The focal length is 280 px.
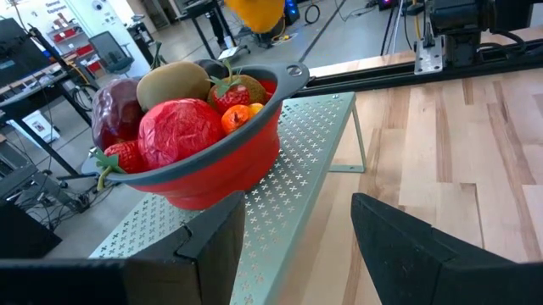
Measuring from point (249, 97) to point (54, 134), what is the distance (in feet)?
15.398

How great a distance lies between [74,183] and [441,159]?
351.6cm

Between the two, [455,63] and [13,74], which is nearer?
[455,63]

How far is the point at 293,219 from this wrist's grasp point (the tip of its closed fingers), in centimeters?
12.2

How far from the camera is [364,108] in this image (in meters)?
0.561

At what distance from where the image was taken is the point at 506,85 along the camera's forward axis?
457 mm

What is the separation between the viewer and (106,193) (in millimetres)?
2609

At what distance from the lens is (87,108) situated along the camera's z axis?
3156mm

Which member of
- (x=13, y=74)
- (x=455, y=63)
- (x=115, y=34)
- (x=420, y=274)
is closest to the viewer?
(x=420, y=274)

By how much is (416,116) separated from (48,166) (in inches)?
159.90

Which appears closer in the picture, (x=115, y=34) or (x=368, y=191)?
(x=368, y=191)

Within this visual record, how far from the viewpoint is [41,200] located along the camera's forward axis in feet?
8.047

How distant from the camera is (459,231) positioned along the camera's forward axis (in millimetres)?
303

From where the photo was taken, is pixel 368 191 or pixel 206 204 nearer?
pixel 206 204

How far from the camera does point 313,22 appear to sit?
14.201ft

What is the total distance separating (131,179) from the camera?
0.207m

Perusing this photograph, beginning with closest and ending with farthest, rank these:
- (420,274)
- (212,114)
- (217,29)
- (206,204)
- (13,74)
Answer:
(420,274) → (212,114) → (206,204) → (13,74) → (217,29)

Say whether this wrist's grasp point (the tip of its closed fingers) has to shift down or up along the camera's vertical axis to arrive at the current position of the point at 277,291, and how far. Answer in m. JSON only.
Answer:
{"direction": "down", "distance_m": 0.077}

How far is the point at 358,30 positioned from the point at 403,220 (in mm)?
3827

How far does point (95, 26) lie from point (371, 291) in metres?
5.453

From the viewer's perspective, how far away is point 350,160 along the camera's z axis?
458 millimetres

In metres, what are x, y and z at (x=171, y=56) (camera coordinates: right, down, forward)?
(-1.658, -1.604, 4.441)

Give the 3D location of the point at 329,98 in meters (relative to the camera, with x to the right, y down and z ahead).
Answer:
(0.075, -0.075, 0.367)

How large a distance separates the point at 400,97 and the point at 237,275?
1.596 ft

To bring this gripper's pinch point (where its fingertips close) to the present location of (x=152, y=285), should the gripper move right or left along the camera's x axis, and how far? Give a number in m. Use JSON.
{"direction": "left", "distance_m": 0.028}

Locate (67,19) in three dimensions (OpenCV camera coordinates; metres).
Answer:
(-3.180, -2.083, 4.183)

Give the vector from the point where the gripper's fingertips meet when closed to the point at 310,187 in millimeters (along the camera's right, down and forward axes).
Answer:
(23, 10, 138)
